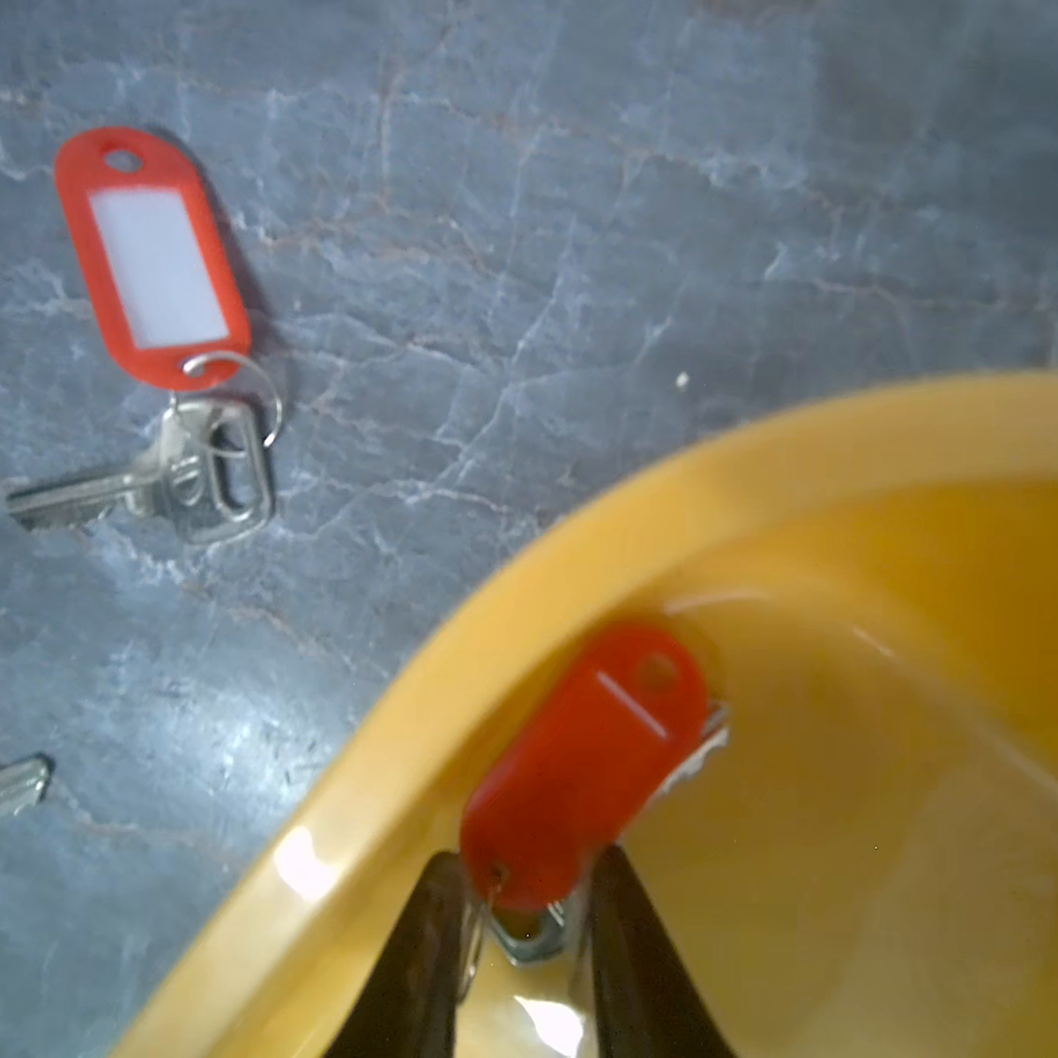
- Depth estimate for the red key seen at <134, 200>, please. Measure in m. Leave out the unit.
= 0.103
- Length of the red key seen at <134, 200> (longest side), in m? Leave out the unit.
= 0.049
